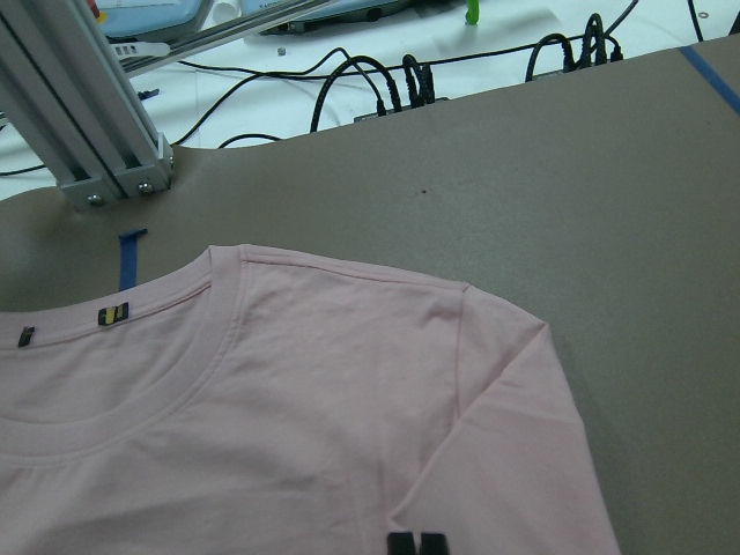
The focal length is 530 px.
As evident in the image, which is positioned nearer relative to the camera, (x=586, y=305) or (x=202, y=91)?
(x=586, y=305)

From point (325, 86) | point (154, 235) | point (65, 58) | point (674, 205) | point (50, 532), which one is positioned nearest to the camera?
point (50, 532)

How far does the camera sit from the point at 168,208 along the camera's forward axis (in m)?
0.34

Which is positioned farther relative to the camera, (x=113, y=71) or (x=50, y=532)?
(x=113, y=71)

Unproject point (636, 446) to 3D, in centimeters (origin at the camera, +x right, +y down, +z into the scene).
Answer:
(11.7, 7.6, 23.6)

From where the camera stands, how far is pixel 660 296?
27.6 centimetres

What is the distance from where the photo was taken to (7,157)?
563 mm

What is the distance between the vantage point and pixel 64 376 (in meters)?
0.28

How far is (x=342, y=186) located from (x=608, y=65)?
0.705ft

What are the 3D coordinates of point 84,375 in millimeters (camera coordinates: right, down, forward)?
(-152, 53, 284)

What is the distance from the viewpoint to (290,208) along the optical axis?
0.34 m

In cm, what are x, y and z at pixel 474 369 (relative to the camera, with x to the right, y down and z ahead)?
(5.1, 4.6, 26.2)

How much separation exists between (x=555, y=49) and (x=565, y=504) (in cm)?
48.6

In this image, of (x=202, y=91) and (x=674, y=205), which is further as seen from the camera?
(x=202, y=91)

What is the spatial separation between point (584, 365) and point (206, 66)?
544 mm

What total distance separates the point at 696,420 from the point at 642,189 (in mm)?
141

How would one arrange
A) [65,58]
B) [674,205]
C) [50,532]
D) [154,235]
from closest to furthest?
1. [50,532]
2. [65,58]
3. [674,205]
4. [154,235]

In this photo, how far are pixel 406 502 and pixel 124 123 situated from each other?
0.833 ft

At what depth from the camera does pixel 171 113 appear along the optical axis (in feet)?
1.89

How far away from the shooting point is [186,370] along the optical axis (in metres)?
0.28

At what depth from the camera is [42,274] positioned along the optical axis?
1.070 feet

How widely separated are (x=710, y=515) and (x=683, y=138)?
8.96 inches

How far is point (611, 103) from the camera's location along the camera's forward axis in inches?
14.22
